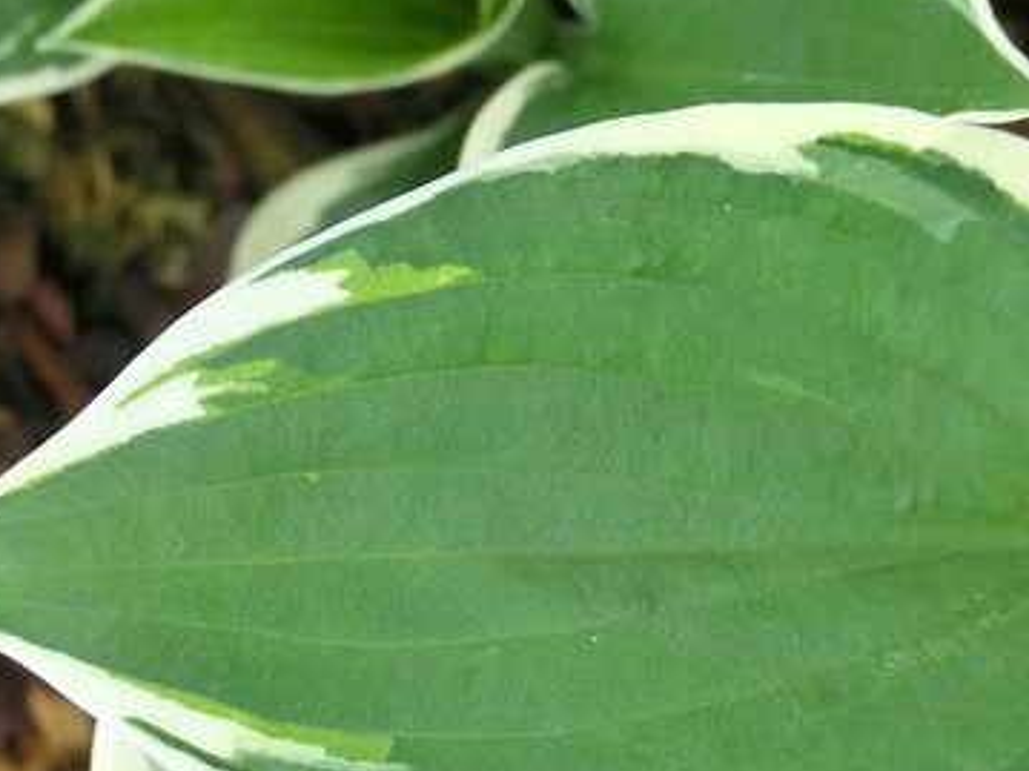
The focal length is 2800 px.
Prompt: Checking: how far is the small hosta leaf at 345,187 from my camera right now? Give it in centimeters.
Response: Its depth is about 31.1 centimetres.

